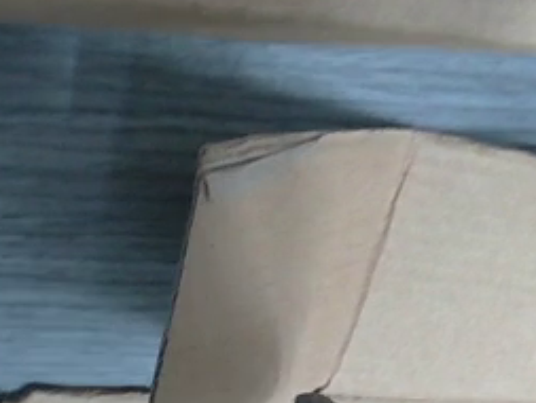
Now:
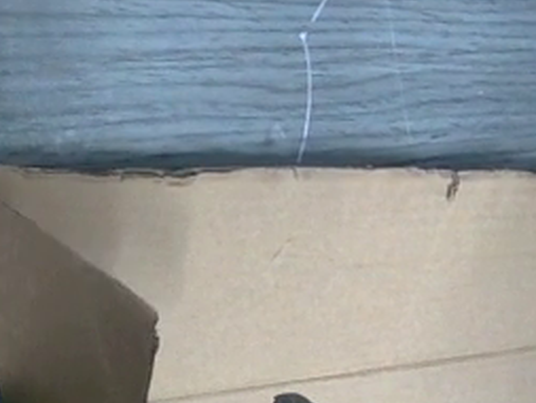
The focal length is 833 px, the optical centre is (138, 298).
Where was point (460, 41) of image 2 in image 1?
out of view
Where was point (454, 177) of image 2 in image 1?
out of view
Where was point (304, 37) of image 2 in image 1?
out of view
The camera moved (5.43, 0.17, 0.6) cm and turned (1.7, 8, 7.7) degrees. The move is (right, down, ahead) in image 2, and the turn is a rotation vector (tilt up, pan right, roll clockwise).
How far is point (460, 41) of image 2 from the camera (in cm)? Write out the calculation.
Same point in image 1: out of view, so can't triangulate
Estimated depth ≈ 19.8 cm
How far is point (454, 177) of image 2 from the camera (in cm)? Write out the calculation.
Same point in image 1: out of view, so can't triangulate
Estimated depth ≈ 21.5 cm
